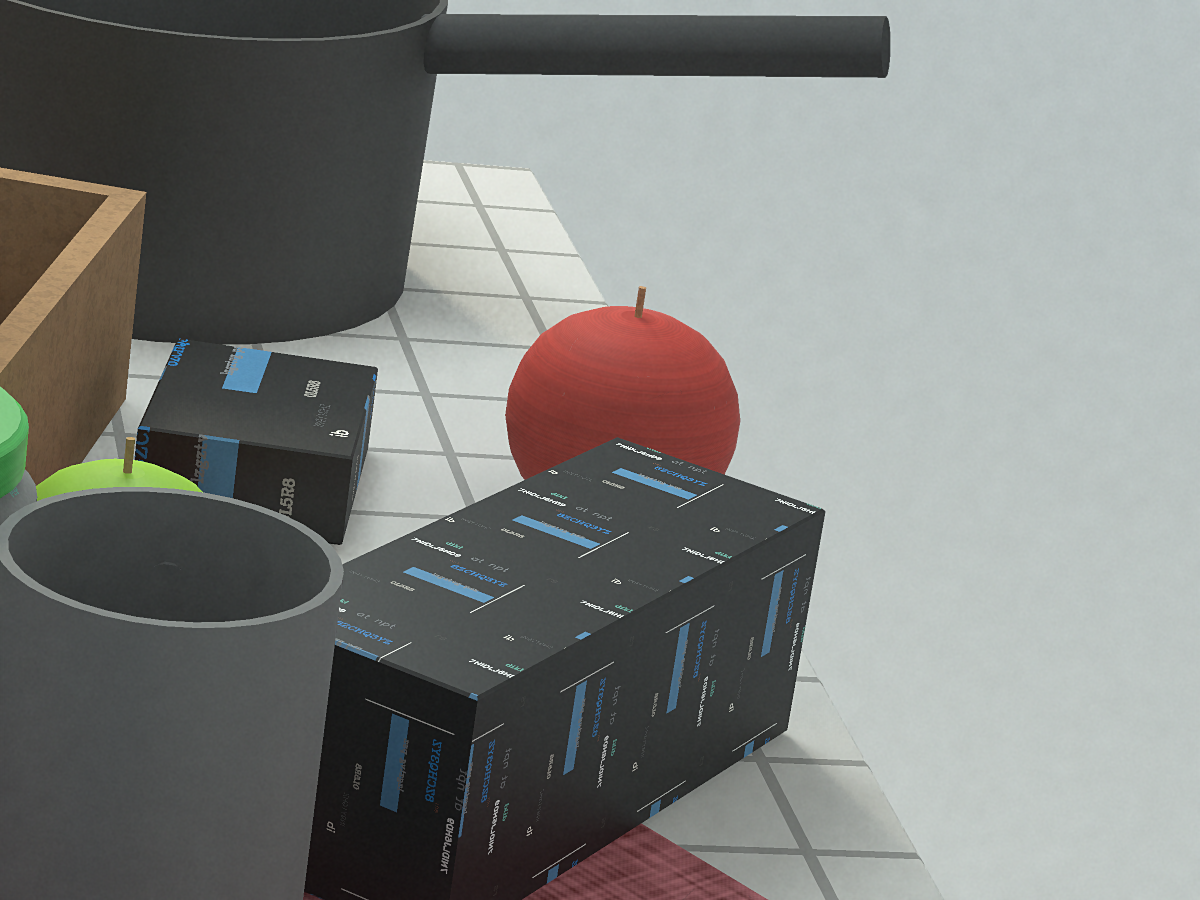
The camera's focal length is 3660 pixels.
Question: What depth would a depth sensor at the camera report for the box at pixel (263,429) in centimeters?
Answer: ~116.5 centimetres.

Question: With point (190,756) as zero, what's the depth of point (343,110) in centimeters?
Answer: ~48.4 centimetres.

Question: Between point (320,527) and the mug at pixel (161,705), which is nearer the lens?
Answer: The mug at pixel (161,705).

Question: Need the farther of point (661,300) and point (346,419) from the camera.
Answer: Point (661,300).

